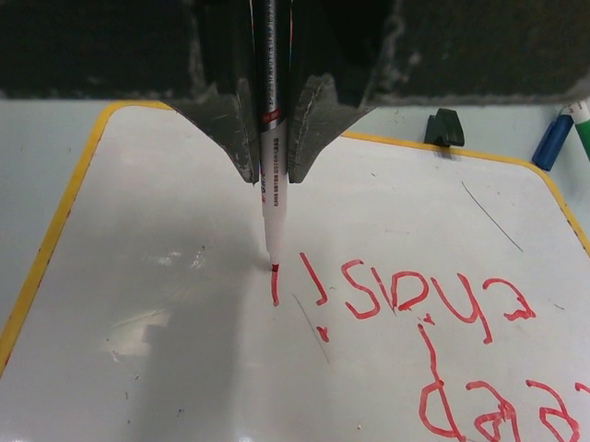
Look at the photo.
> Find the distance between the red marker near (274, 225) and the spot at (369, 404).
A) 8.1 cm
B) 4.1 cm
A
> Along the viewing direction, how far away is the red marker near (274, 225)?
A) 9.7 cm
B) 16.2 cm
B
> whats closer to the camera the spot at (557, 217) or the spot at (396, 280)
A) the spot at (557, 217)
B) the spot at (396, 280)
B
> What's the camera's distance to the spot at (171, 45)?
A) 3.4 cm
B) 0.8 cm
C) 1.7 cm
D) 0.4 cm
A
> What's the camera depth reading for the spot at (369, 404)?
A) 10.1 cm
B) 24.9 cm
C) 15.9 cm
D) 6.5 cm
C
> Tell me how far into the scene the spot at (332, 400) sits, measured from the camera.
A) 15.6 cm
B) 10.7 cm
A
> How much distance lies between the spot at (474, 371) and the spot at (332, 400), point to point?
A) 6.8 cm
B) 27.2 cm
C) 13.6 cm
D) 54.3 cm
A
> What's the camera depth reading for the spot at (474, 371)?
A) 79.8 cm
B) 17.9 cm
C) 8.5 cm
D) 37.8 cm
B
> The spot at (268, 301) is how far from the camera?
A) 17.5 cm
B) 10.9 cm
A
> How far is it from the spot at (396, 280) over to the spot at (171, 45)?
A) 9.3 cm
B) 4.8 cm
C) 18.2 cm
C
